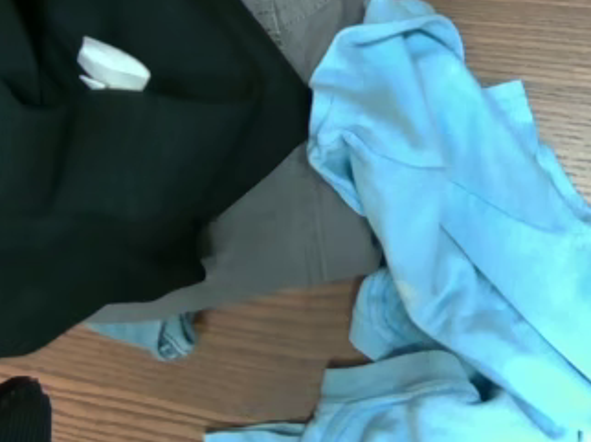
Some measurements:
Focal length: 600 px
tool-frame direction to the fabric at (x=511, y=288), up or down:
down
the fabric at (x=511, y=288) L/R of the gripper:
right
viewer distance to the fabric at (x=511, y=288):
302 mm
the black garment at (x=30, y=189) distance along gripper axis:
160 mm
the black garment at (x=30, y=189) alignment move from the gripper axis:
131 mm to the left / 35 mm down
